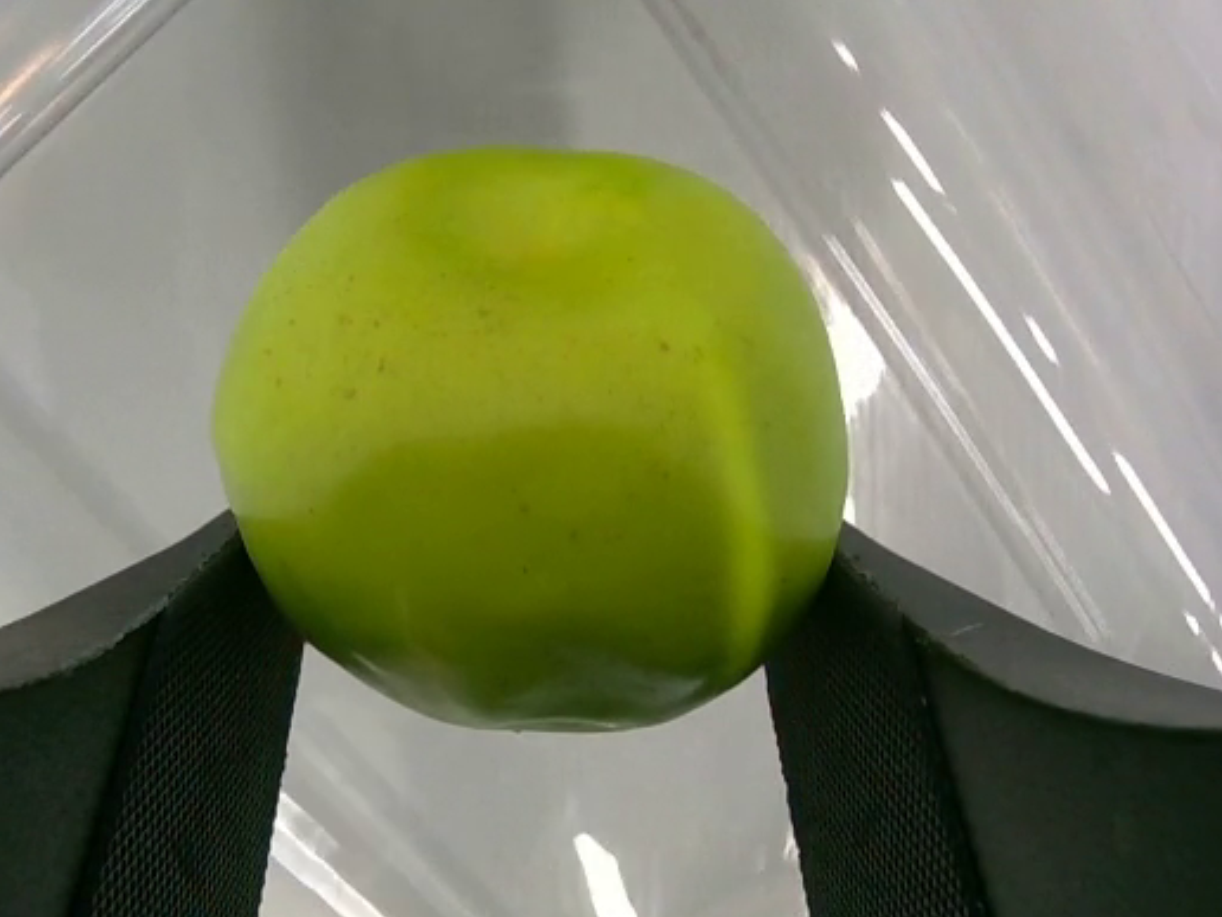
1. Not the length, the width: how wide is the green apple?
0.073 m.
